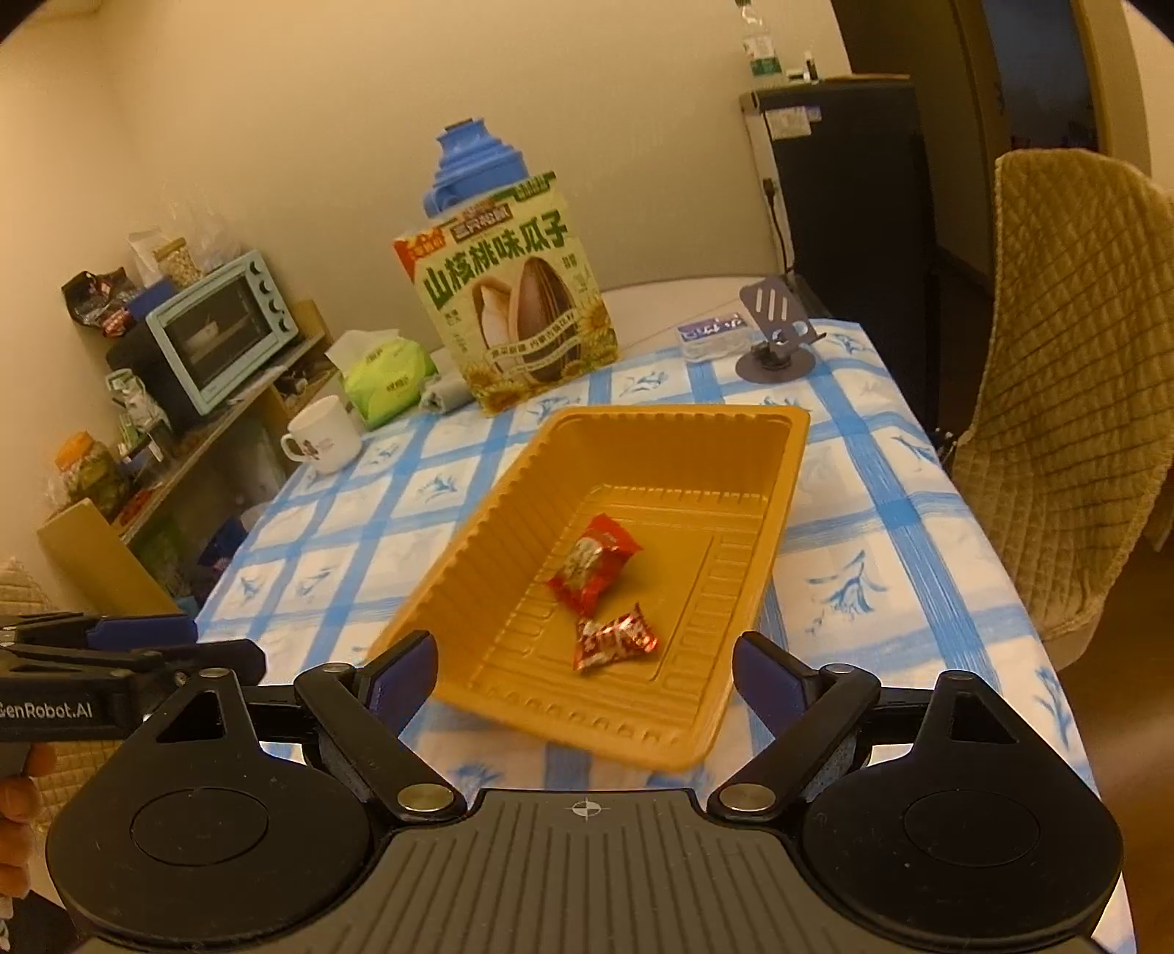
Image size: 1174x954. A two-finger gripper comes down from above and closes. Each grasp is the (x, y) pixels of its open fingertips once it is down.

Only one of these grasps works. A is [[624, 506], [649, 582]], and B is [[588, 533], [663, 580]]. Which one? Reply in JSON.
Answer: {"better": "B", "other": "slips"}

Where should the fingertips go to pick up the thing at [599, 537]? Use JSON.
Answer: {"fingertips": [[543, 586], [655, 563]]}

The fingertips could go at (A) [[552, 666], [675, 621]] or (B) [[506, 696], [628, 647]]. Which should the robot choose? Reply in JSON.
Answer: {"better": "A", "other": "finger_hits_object"}

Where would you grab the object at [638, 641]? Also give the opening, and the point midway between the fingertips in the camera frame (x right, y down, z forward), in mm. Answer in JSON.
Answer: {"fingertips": [[554, 653], [682, 631]], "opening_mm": 84, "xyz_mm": [19, 86, 341]}

